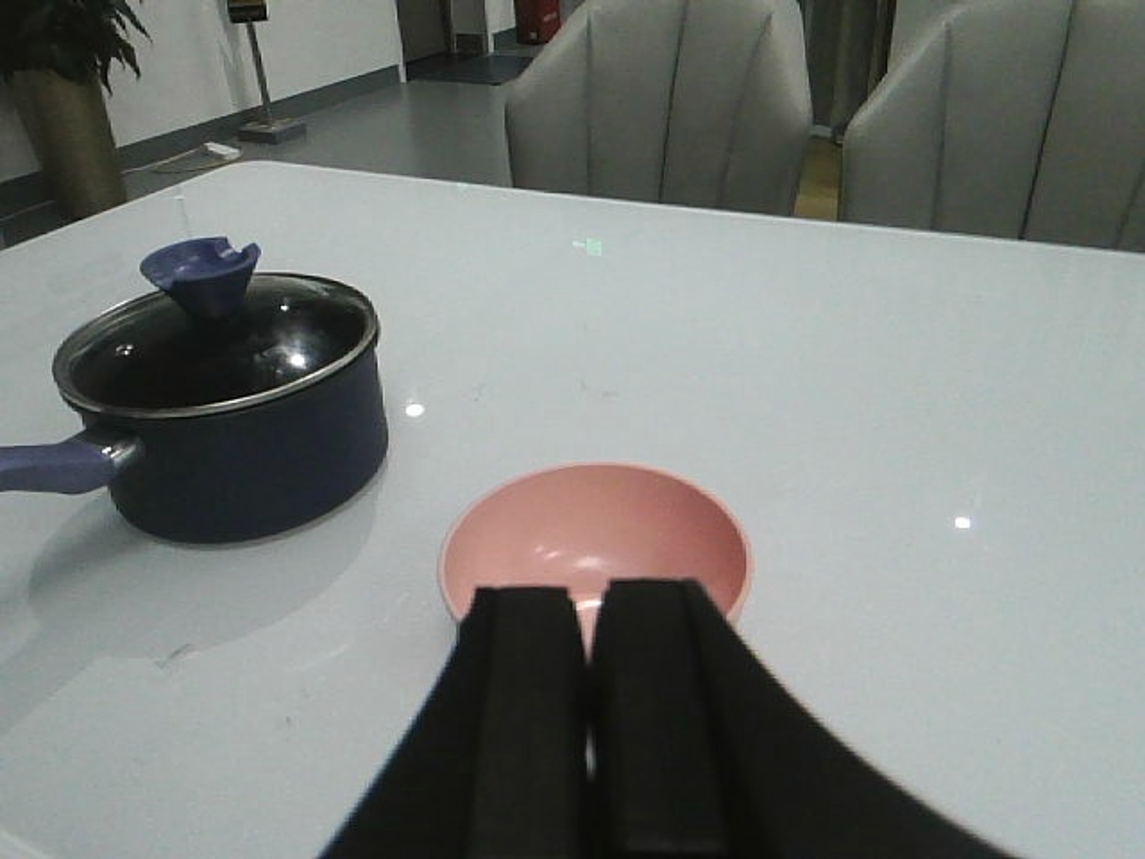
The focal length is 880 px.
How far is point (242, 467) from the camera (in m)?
0.45
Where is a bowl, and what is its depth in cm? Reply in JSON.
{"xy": [575, 528], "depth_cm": 44.0}
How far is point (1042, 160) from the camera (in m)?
1.19
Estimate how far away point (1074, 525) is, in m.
0.47
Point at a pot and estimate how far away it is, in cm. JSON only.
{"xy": [228, 398], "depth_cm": 44.3}
